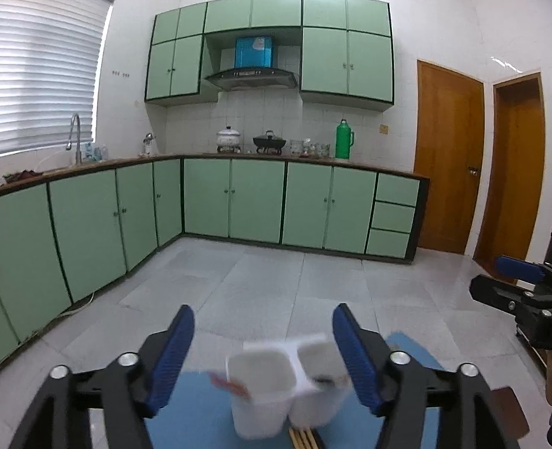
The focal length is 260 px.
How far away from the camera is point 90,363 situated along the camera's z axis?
0.754 m

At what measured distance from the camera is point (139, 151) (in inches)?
84.74

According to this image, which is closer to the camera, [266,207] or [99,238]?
[99,238]

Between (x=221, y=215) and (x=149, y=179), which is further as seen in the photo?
(x=221, y=215)

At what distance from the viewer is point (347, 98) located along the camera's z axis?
6.181 ft

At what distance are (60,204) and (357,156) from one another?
2363mm

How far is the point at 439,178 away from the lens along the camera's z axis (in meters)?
2.192

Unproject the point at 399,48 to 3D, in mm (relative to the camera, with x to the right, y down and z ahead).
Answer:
(1252, -1776, 1883)

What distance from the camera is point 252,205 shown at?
2.106 metres

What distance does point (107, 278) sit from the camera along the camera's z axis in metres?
1.285

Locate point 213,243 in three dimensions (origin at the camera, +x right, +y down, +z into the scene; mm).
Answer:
(-546, 166, 2185)

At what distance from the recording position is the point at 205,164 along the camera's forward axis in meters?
2.073

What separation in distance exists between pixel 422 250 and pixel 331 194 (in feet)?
4.227

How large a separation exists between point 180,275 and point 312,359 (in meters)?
1.495

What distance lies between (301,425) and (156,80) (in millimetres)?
2673

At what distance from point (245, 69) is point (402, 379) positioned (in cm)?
224.3

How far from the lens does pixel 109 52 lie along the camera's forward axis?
1435 mm

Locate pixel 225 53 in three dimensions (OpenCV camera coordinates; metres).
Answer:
(-0.501, -1.796, 2.200)

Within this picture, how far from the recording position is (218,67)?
7.237ft

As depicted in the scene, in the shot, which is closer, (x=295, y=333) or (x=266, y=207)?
(x=295, y=333)

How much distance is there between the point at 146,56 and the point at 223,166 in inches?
57.92

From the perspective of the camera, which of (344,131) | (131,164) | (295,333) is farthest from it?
(344,131)

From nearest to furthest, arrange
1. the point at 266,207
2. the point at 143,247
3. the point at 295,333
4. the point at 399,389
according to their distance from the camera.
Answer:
1. the point at 399,389
2. the point at 295,333
3. the point at 143,247
4. the point at 266,207
